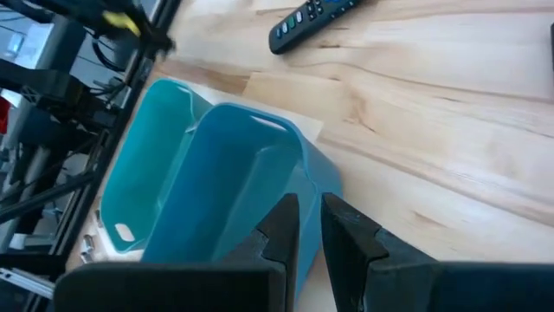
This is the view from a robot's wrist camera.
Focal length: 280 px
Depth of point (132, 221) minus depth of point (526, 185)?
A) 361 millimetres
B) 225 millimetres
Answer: B
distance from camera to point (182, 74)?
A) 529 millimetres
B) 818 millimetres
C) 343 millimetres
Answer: A
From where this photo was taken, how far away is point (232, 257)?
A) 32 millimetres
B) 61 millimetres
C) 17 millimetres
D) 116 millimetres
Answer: B
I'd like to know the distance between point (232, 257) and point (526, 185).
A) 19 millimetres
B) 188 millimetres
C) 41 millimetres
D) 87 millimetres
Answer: B
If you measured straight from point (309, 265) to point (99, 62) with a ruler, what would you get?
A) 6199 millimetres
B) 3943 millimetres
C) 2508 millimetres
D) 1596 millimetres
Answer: D
